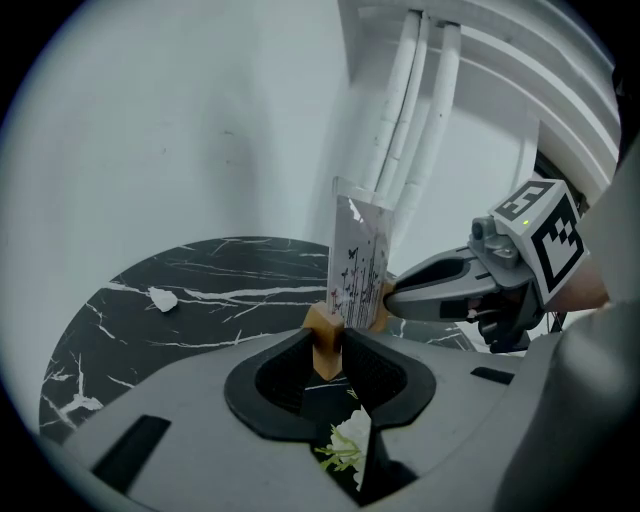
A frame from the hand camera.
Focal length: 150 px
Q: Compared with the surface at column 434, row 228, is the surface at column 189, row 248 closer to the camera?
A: Yes
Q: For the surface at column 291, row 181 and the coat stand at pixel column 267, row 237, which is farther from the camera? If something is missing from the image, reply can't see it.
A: can't see it
